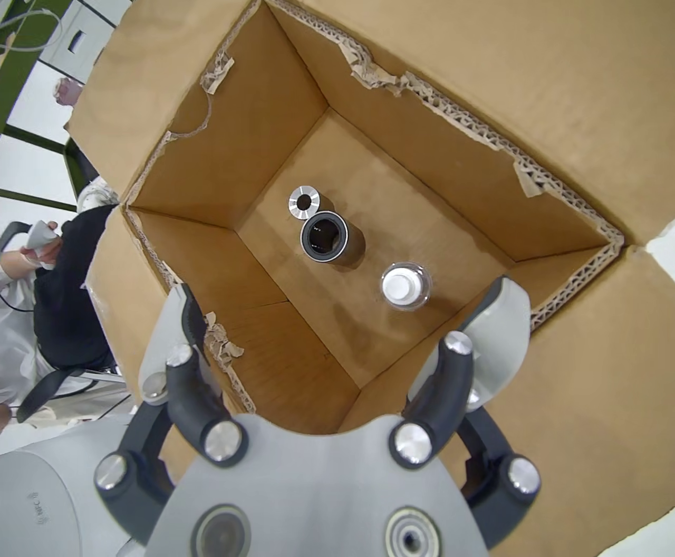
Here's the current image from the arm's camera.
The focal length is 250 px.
What depth does the camera see pixel (272, 41) at? [m] Just the number.
0.218

Quick one: depth of pixel (273, 359)? [m] Just the number.
0.232

What is the Euclidean distance between the dark tube at (324, 234) and pixel (357, 195)? [m] Just the number. If it isn't there, say "NOT_FOUND".
0.080

At which pixel can you see the box, and how far away, in m? If it isn't there, say "NOT_FOUND".
(474, 79), 0.119m

